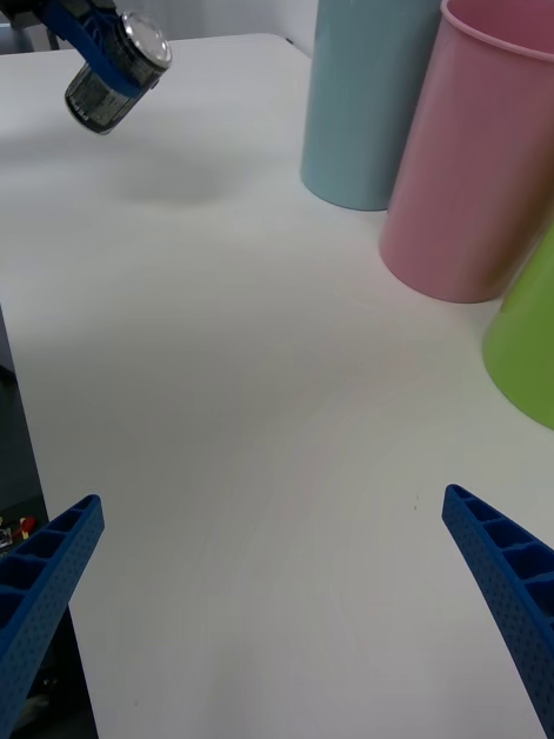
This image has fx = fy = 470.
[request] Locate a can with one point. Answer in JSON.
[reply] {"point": [101, 100]}
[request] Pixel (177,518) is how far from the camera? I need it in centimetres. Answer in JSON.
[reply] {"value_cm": 30.8}
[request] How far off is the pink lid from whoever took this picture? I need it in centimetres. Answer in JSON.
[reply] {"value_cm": null}
